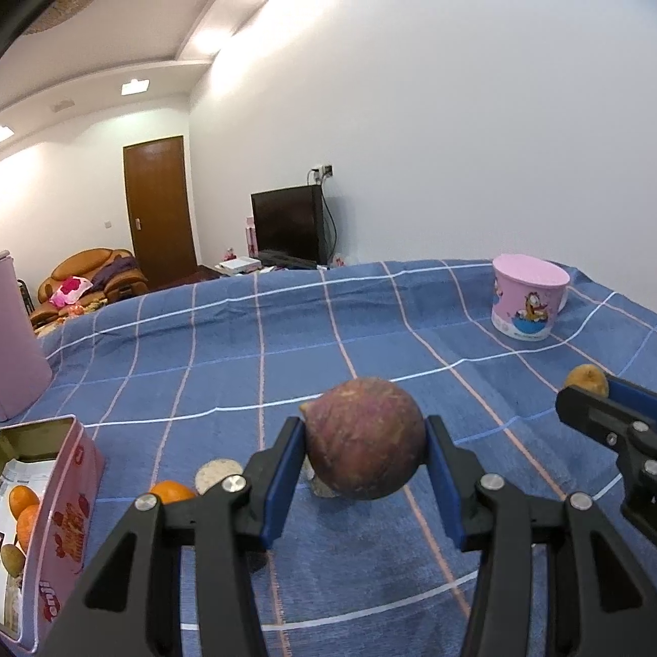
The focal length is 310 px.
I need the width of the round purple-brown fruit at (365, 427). About 4.3 cm across.
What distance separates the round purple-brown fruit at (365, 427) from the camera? 9.8 cm.
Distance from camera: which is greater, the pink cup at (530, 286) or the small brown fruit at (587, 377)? It's the pink cup.
